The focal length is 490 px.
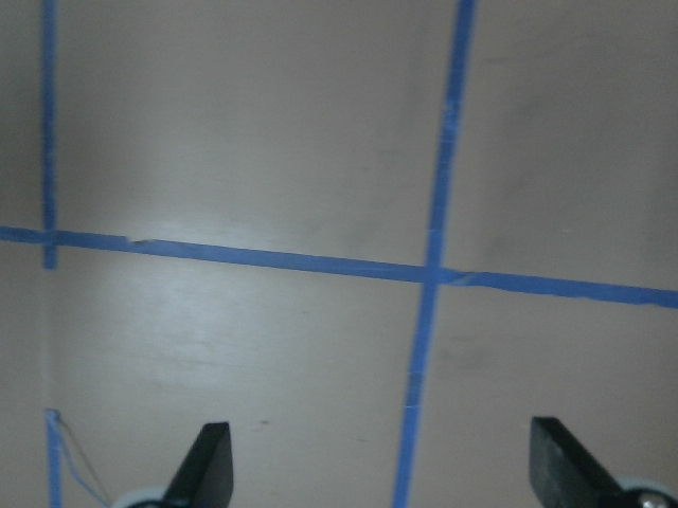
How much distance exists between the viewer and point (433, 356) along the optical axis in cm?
29.9

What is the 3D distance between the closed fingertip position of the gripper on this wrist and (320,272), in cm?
14.8

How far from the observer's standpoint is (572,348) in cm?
28.6

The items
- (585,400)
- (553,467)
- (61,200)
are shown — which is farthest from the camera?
(61,200)

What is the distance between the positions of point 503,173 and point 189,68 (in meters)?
0.190

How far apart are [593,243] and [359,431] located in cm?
18.0

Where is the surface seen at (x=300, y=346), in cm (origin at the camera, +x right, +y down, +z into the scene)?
(-2.6, 5.8, 30.9)

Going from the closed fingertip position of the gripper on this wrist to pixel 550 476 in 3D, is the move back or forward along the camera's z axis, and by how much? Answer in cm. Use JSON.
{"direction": "back", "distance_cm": 2.9}

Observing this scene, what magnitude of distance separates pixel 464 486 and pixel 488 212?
0.573ft

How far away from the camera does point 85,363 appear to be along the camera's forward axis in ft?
1.093

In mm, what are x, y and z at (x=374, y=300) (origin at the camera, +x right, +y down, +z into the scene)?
(20, 28, 297)

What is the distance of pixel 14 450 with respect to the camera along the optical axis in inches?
13.99

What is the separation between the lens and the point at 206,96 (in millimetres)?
288

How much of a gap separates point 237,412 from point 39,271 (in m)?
0.161

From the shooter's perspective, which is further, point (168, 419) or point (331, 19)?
point (168, 419)

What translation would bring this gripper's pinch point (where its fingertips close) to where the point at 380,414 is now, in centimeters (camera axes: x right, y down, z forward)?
(1.3, 4.3, 15.0)

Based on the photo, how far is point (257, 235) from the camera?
0.300 metres

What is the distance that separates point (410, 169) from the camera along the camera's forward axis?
0.280 m

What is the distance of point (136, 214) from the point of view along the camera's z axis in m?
0.308

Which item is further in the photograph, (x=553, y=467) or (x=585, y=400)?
(x=585, y=400)

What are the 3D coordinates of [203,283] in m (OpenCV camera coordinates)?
(-0.086, 0.018, 0.310)

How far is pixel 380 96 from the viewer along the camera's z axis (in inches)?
10.82

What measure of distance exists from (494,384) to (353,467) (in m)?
0.106

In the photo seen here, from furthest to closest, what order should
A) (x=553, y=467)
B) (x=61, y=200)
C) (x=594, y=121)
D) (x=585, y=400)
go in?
(x=61, y=200), (x=585, y=400), (x=594, y=121), (x=553, y=467)

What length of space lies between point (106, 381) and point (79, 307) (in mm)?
54

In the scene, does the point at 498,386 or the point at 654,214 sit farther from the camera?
the point at 498,386

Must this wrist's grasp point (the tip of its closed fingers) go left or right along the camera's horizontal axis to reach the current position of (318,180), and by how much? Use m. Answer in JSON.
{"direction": "left", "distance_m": 0.025}
